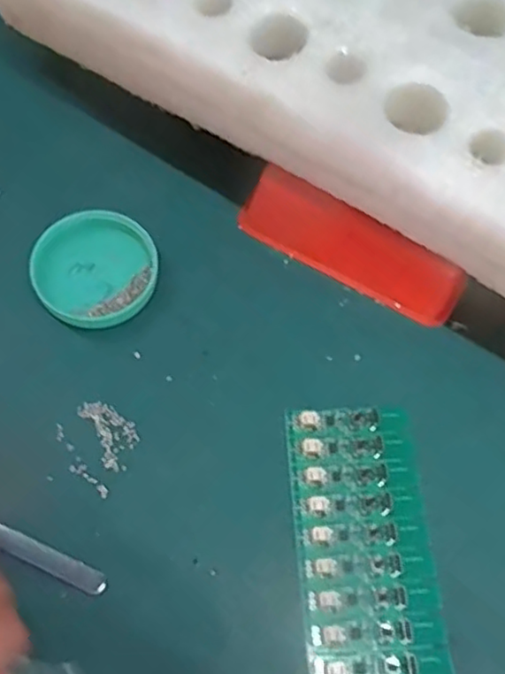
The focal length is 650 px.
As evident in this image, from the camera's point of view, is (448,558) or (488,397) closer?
(448,558)

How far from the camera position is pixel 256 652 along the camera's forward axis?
281mm

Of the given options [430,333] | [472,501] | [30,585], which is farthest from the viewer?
[430,333]

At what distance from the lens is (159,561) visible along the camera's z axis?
0.295m

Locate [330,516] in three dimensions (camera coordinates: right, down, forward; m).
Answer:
(0.037, 0.085, 0.307)

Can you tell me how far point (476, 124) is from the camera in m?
0.278

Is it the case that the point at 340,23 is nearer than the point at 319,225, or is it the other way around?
the point at 340,23

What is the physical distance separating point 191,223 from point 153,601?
0.201m

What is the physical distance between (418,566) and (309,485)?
6.1 centimetres

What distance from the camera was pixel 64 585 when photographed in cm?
28.5

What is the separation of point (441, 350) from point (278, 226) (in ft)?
0.363

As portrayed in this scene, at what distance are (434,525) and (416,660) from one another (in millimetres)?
60

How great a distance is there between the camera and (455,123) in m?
0.278

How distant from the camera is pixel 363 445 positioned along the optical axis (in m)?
0.322

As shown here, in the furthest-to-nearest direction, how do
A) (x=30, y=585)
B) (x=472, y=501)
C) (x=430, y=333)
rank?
(x=430, y=333) > (x=472, y=501) > (x=30, y=585)

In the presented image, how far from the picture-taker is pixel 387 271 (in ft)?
1.160

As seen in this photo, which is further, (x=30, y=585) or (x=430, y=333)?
(x=430, y=333)

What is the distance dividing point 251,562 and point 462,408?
13.4 centimetres

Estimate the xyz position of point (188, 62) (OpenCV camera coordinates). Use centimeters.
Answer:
(-2.9, -12.4, 29.6)

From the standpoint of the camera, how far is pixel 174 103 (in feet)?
1.149

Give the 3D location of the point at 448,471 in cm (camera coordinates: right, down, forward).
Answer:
(9.7, 6.7, 32.3)

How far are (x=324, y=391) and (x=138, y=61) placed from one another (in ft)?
0.628

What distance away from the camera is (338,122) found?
0.278 metres
